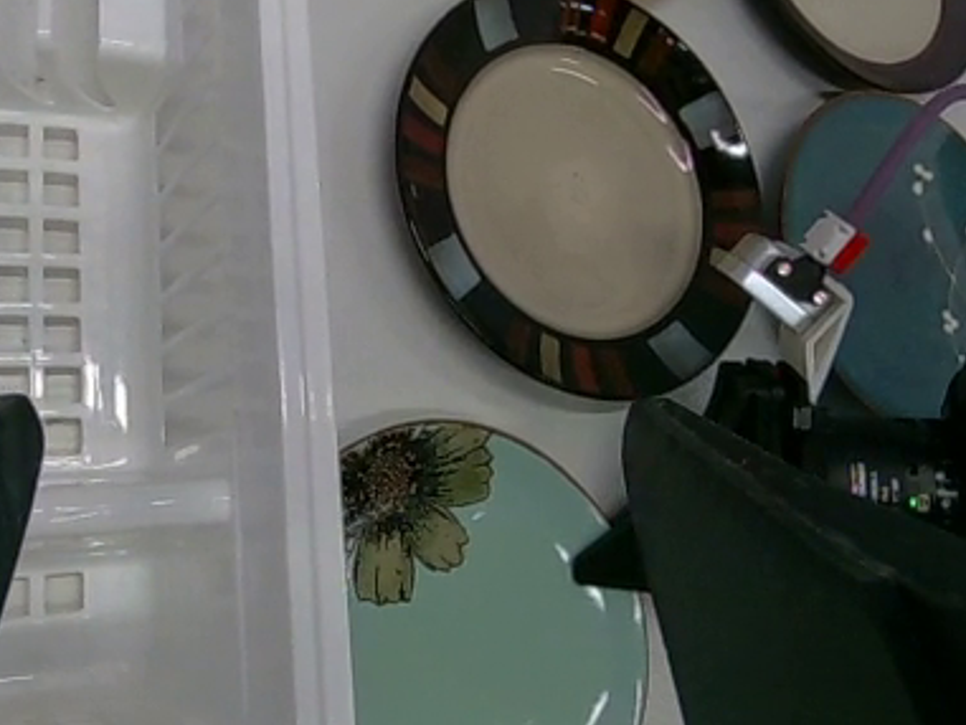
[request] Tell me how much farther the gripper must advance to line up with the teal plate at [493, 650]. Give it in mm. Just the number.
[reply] 78
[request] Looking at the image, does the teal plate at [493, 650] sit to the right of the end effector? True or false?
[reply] True.
